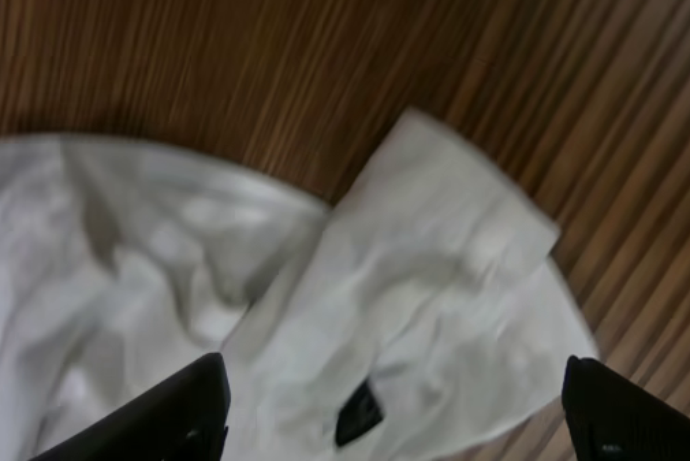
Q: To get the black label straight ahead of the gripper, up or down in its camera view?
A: Down
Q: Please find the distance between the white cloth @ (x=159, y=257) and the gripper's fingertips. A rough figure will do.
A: 3 inches
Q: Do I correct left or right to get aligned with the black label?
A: Left
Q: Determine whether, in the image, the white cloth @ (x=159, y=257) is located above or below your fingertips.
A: Above
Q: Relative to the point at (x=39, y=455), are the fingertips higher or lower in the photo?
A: Higher
